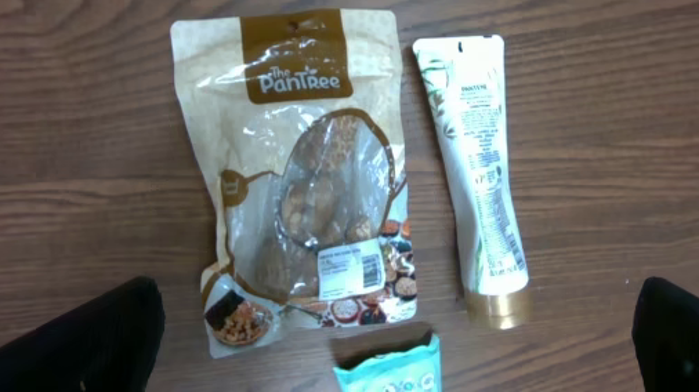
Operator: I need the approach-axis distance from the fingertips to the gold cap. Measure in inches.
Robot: 6.2
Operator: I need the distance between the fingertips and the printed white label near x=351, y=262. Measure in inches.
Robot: 8.9
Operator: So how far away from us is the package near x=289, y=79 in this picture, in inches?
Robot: 11.6
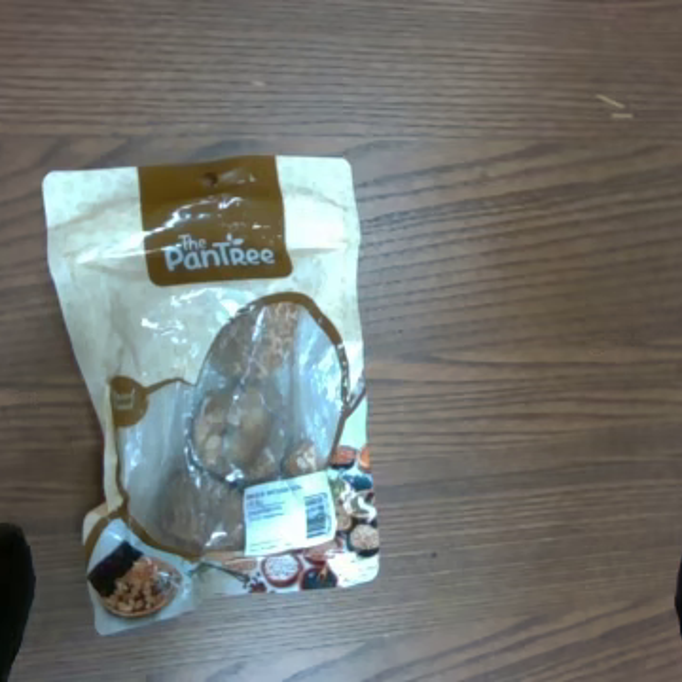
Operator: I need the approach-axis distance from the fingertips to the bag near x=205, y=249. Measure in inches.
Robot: 8.5
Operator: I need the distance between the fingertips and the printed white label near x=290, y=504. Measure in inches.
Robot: 8.8
